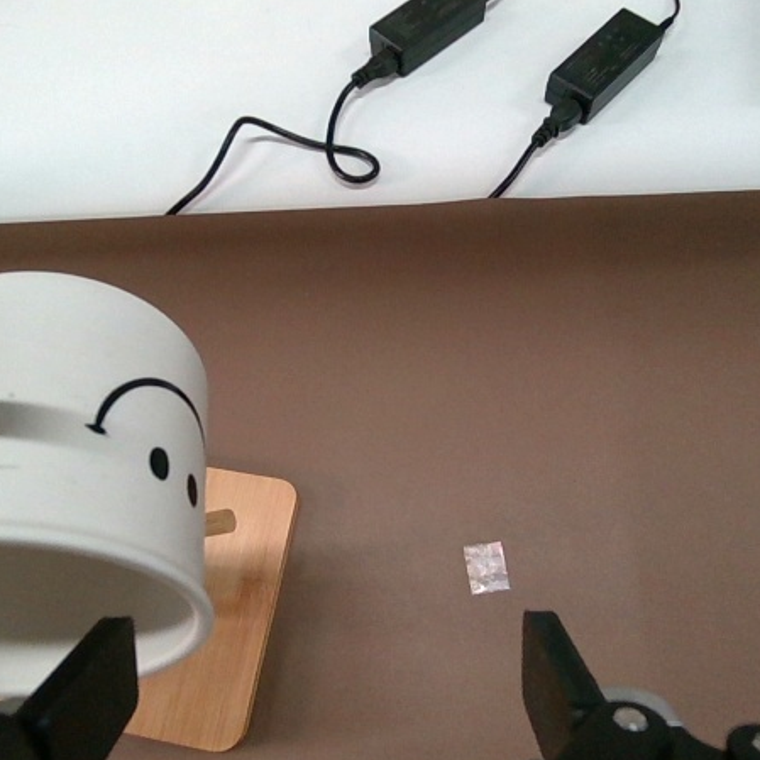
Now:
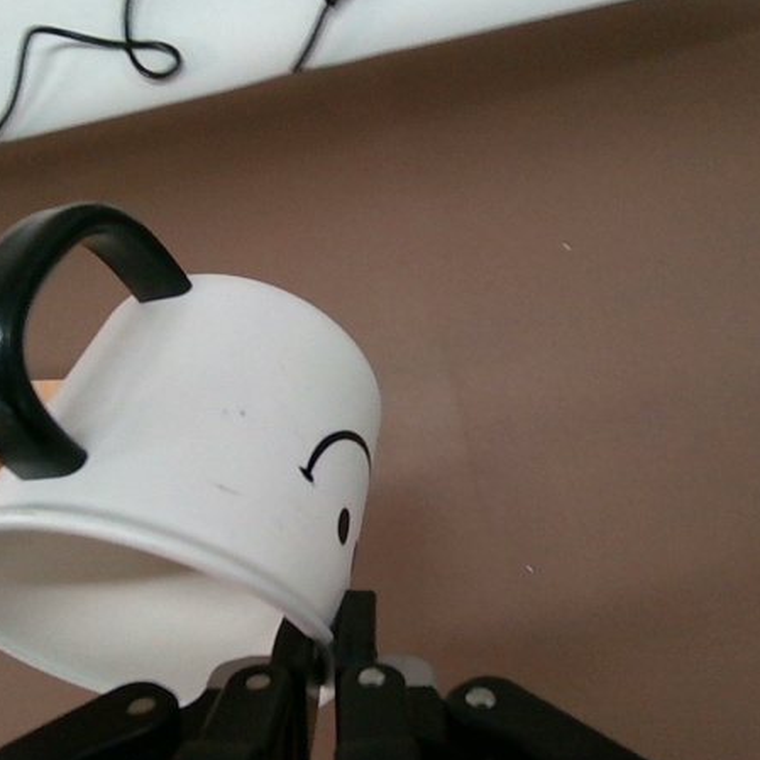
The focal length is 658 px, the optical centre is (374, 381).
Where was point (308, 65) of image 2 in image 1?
[506, 194]
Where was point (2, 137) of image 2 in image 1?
[184, 211]
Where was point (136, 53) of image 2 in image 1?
[335, 156]
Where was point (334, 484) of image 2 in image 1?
moved
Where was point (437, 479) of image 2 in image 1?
[608, 672]
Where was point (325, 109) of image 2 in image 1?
[521, 239]
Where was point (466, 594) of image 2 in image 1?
out of view
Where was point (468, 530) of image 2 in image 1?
hidden
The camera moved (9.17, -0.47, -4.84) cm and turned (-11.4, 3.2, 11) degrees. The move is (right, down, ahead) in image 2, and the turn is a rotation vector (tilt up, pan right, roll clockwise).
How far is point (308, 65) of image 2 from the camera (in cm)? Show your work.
Same point in image 1: (506, 194)
Lens distortion: small
Corrected for the turn = (506, 194) rotated by (11.4, -3.2, -11) degrees = (424, 24)
Parallax in x = 424 - 308 = 116 px
Pixels from centre = 424 - 374 = 50 px
Depth = (focal length * move right - pixels from centre * move ahead) / parallax = (658 * 9.17 - 50 * (-4.84)) / 116 = (6033.86 - (-242)) / 116 = 6275.86 / 116 = 54.1 cm
